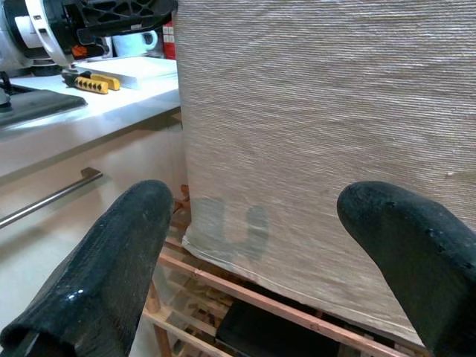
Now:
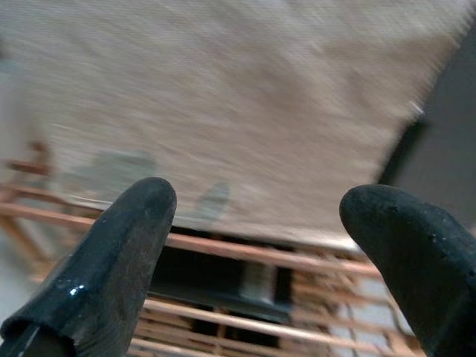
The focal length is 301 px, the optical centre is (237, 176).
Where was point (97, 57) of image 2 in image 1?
[253, 156]
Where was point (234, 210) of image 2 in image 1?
[344, 294]
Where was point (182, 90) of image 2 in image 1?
[317, 187]
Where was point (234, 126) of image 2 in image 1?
hidden
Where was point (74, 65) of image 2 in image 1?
[233, 159]
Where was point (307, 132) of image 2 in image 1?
hidden
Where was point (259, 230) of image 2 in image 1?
[367, 318]
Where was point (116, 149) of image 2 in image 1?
[249, 222]
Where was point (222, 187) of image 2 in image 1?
[336, 271]
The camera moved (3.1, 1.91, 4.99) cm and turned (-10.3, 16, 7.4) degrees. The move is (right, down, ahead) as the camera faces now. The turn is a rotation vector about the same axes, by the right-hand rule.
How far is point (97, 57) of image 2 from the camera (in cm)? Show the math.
In image 1: (253, 156)
Lens distortion: small
Without the rotation = (253, 156) rotated by (10.3, -16, -7.4) degrees = (160, 103)
Parallax in x = 160 − 97 = 63 px
Pixels from centre = 160 − 237 = -77 px
Depth = (focal length × move right − pixels from centre × move ahead) / parallax = (301 × 3.1 − (-77) × 4.99) / 63 = (933.1 − (-384.23)) / 63 = 1317.33 / 63 = 20.9 cm
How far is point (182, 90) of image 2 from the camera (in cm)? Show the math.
In image 1: (317, 187)
Lens distortion: small
Without the rotation = (317, 187) rotated by (10.3, -16, -7.4) degrees = (229, 128)
Parallax in x = 229 − 182 = 47 px
Pixels from centre = 229 − 237 = -8 px
Depth = (focal length × move right − pixels from centre × move ahead) / parallax = (301 × 3.1 − (-8) × 4.99) / 47 = (933.1 − (-39.92)) / 47 = 973.02 / 47 = 20.7 cm
